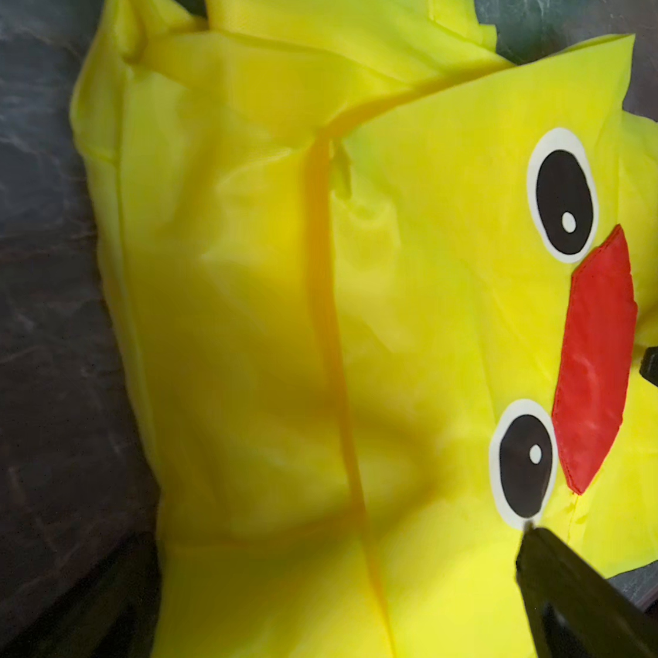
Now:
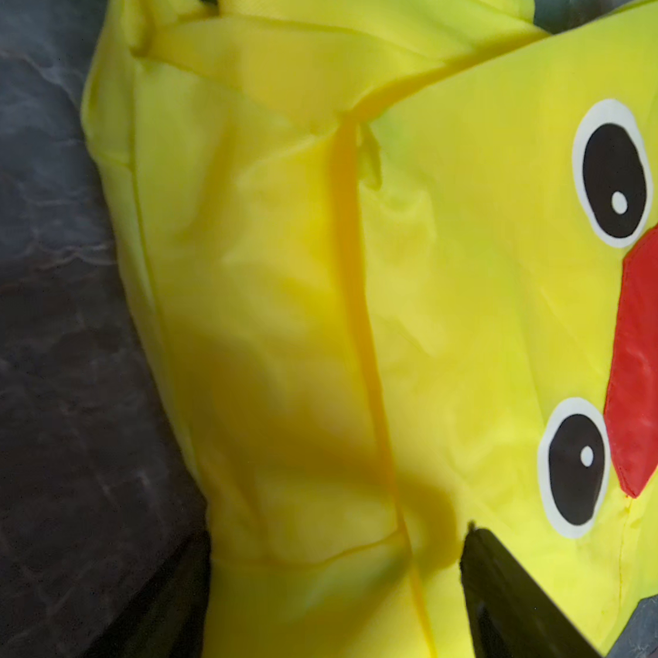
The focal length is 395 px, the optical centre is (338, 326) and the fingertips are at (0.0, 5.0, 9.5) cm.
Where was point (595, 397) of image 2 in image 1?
[544, 399]
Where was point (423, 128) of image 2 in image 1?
[391, 146]
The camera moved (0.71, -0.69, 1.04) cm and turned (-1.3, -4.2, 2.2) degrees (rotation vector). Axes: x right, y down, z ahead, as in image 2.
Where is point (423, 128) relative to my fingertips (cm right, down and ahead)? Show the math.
In image 1: (391, 146)
Lens distortion: small
Corrected for the turn = (391, 146) rotated by (1.3, 4.2, -2.2) degrees = (414, 130)
Disparity in x = 414 − 423 = -9 px, too small to triangulate
Estimated depth ≈ 9.8 cm
Right of the camera ≈ 2.1 cm
Down from the camera ≈ -4.6 cm
From the fingertips = (right, down, depth) − fingertips = (2.1, -4.6, 9.8) − (0.0, 5.0, 9.5) = (2.1, -9.6, 0.3) cm
Between the fingers? no
